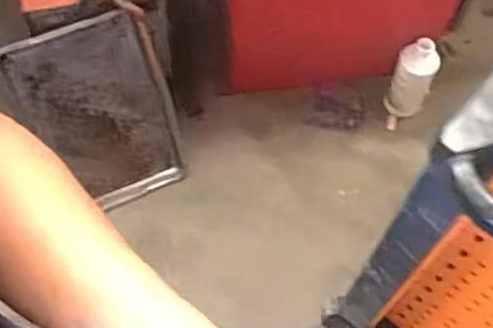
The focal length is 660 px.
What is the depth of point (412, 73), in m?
1.684
